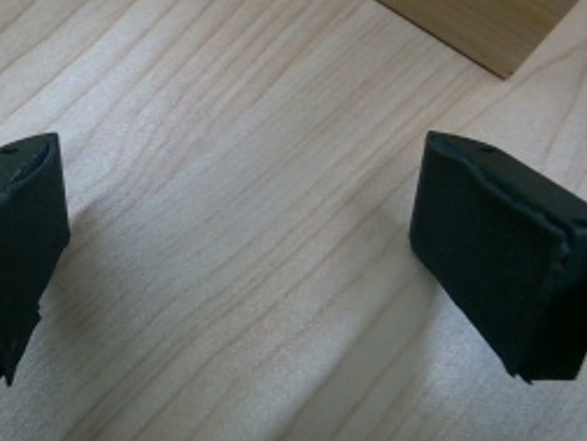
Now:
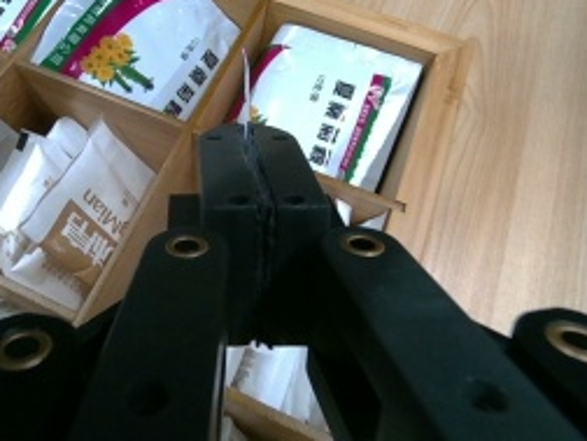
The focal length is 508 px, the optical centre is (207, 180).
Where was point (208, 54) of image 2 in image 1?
out of view
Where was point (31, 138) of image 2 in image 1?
out of view
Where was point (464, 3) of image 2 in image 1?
out of view
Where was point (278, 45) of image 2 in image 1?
out of view
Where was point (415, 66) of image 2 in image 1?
out of view
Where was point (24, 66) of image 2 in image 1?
out of view
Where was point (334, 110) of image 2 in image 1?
out of view
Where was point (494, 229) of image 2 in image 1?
out of view
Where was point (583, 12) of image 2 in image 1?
out of view
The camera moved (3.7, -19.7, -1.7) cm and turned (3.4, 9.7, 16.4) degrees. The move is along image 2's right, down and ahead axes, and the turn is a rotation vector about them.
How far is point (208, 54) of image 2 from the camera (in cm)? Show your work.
Same point in image 1: out of view, so can't triangulate
Depth ~ 20.7 cm
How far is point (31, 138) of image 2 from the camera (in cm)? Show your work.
Same point in image 1: out of view, so can't triangulate
Depth ~ 17.6 cm
